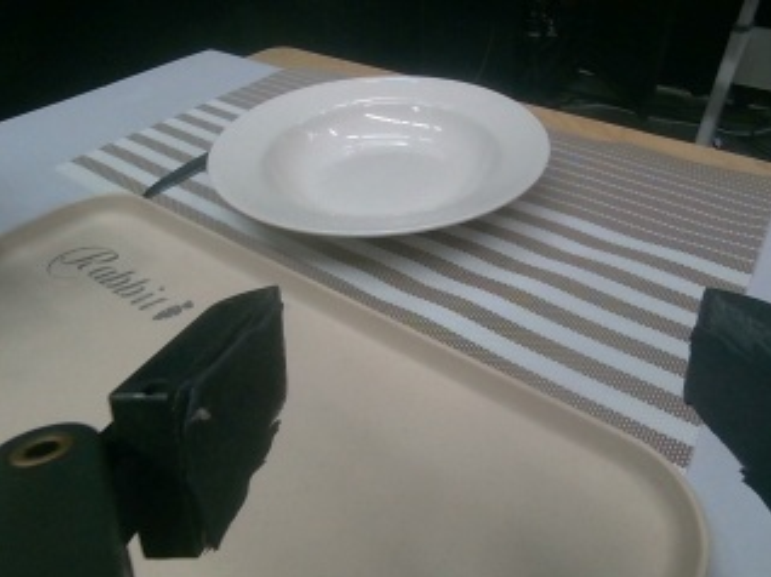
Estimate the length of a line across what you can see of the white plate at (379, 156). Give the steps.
Real size ~ 20.4 cm
Edge pixels: (209, 167), (545, 145)
Apparent size = sqrt((545 - 209)**2 + (167 - 145)**2) = 337 px
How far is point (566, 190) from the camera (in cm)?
35.3
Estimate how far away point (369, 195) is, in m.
0.34
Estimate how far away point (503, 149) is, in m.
0.34
